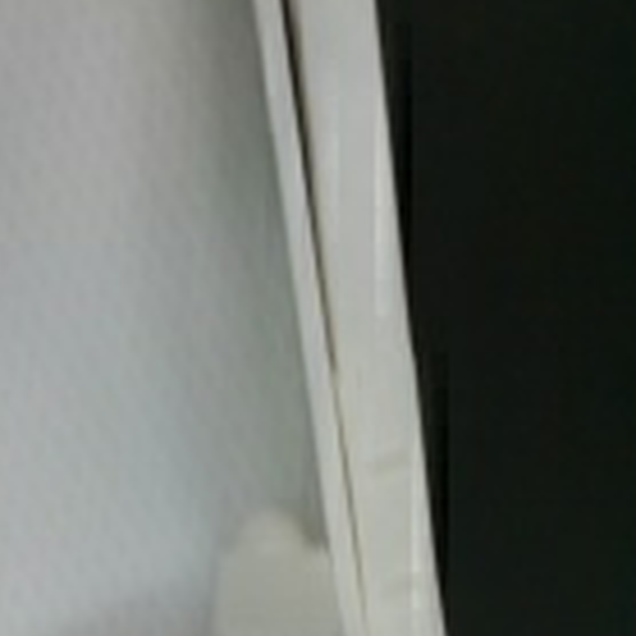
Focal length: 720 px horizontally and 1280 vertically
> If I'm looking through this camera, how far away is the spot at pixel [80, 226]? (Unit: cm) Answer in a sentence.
Relative to the camera, the spot at pixel [80, 226] sits at a depth of 21.7 cm.
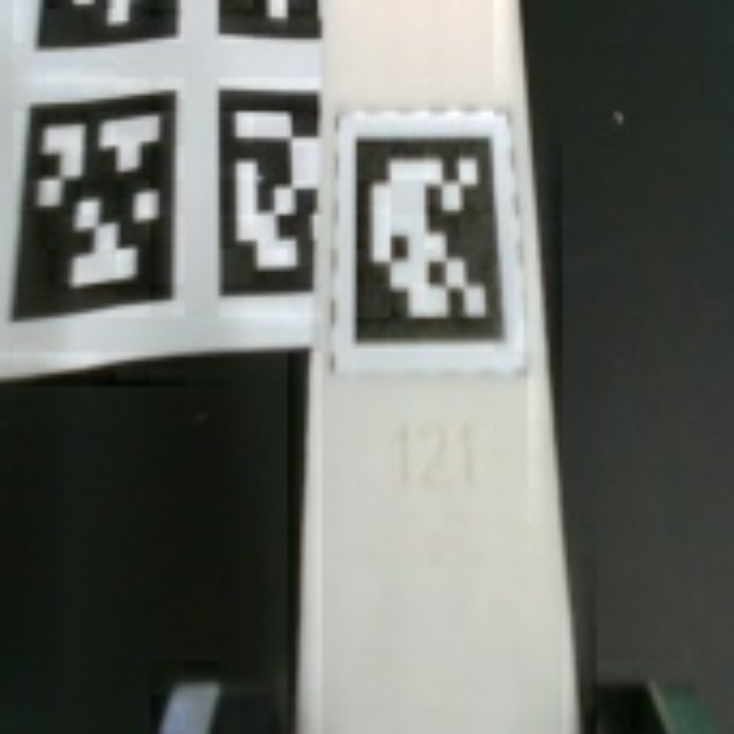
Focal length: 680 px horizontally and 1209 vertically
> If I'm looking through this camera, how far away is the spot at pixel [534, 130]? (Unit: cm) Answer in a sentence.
Relative to the camera, the spot at pixel [534, 130] sits at a depth of 23.9 cm.
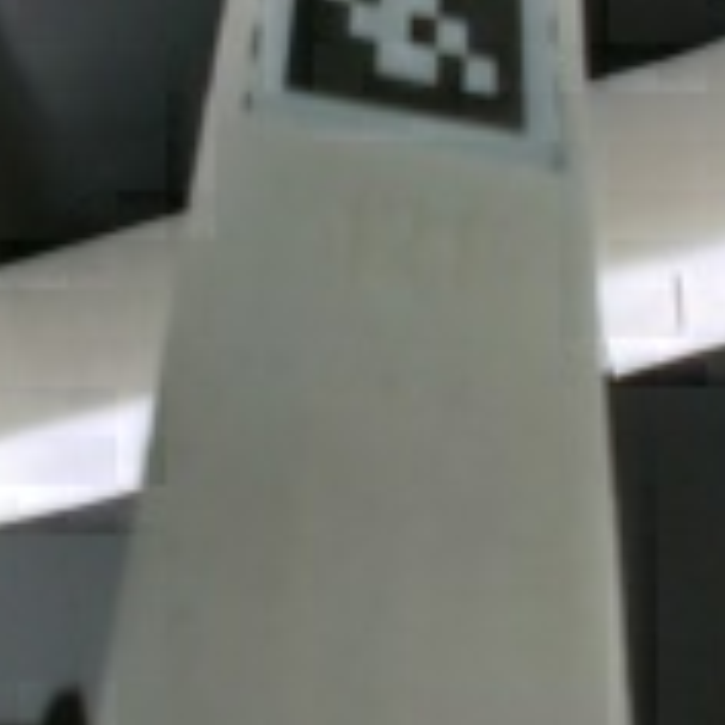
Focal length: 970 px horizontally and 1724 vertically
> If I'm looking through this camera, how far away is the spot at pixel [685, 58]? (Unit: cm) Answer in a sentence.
Relative to the camera, the spot at pixel [685, 58] sits at a depth of 20.3 cm.
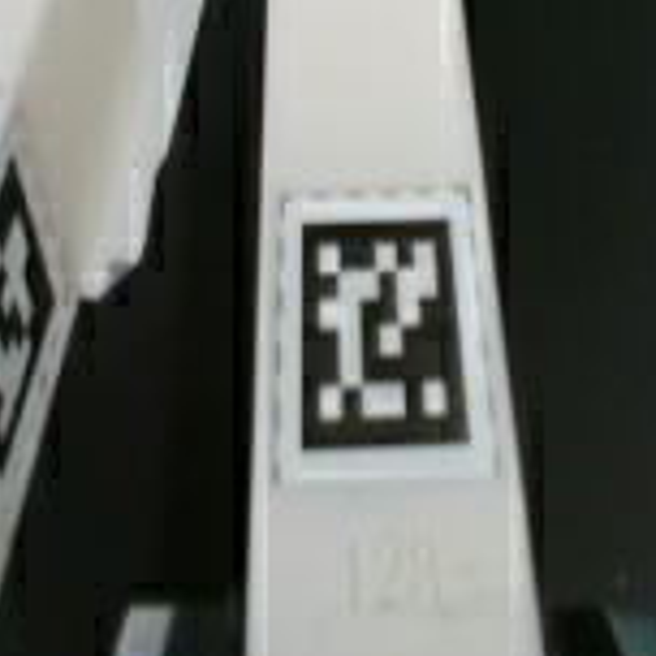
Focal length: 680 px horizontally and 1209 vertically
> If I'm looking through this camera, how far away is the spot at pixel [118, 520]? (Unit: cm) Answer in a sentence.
Relative to the camera, the spot at pixel [118, 520] sits at a depth of 10.9 cm.
